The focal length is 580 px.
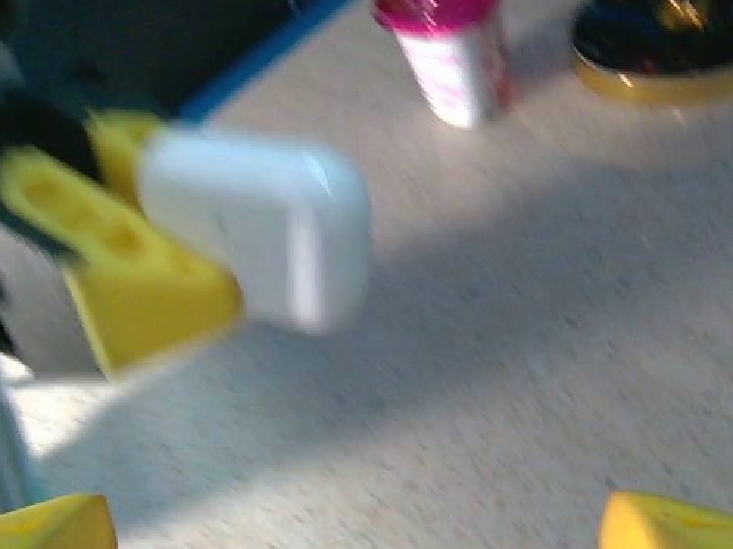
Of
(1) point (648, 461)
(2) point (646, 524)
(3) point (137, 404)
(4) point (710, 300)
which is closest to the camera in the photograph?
(2) point (646, 524)

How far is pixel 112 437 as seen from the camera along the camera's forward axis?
390 millimetres

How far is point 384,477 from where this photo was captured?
1.007 feet

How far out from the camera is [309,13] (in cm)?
70.4

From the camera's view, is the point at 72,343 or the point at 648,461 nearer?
the point at 72,343

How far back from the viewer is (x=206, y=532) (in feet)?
1.05

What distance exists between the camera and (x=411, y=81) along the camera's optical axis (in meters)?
0.53

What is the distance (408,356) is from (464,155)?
175 millimetres

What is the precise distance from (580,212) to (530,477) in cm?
17.5

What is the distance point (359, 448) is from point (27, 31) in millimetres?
514

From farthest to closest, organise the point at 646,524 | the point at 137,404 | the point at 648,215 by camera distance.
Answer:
the point at 137,404
the point at 648,215
the point at 646,524

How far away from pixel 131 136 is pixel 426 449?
22.3 cm

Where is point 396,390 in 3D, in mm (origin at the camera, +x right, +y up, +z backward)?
(18, -69, -338)

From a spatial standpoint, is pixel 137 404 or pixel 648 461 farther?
pixel 137 404

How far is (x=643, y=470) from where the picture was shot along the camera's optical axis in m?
0.27

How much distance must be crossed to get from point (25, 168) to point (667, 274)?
314mm

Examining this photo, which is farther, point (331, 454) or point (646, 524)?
point (331, 454)

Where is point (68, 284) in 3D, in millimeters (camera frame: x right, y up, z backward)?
(-65, -2, -123)

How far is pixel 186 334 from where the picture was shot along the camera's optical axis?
13.8cm

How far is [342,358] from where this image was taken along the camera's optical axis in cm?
36.6

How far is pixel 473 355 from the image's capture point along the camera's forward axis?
0.34m

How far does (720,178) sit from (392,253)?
0.674 ft

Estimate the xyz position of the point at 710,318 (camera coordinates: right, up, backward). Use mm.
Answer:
(178, -23, -302)
